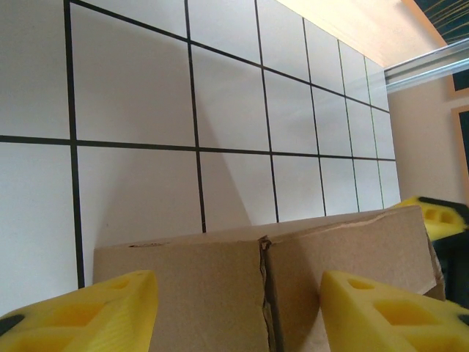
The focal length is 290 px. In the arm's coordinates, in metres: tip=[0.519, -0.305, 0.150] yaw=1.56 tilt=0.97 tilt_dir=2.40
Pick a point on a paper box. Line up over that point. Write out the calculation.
Paper box: at (256, 286)
Spot straight below the gripper: (237, 283)
Gap right in the picture ≈ -0.003 m
Gap up in the picture ≈ 0.001 m
Picture right, in the arm's axes = (cos(yaw), sin(yaw)) = (cos(1.56), sin(1.56)) = (0.011, 1.000)
Picture up, in the arm's axes = (-sin(yaw), cos(yaw)) = (-1.000, 0.011)
Move = gap right * picture right + gap up * picture up = -0.003 * (0.011, 1.000) + 0.001 * (-1.000, 0.011) = (-0.001, -0.003) m
New position = tip + move = (0.519, -0.305) + (-0.001, -0.003) = (0.518, -0.308) m
Distance to move = sqrt((-0.001)^2 + (-0.003)^2) = 0.003 m
Already lined up (within 0.02 m)? 0.003 < 0.02, so yes
